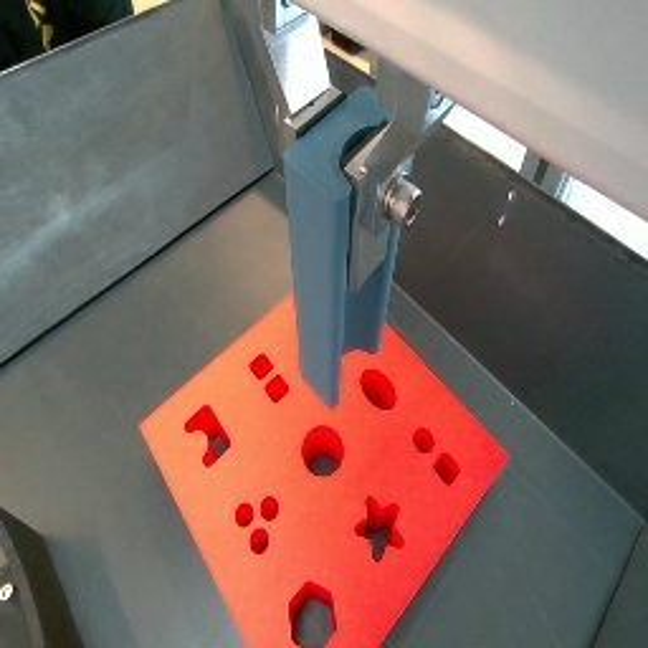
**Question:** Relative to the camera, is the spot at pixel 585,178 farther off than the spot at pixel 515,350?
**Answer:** No

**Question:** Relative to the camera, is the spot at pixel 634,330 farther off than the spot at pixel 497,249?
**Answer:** No

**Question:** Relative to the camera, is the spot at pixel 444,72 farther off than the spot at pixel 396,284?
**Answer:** No

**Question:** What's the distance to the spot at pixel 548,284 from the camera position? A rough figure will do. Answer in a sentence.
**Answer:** The camera sees the spot at pixel 548,284 at a depth of 14 inches.

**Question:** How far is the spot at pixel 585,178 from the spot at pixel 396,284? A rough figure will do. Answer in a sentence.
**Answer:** The real-world distance between the spot at pixel 585,178 and the spot at pixel 396,284 is approximately 17 inches.

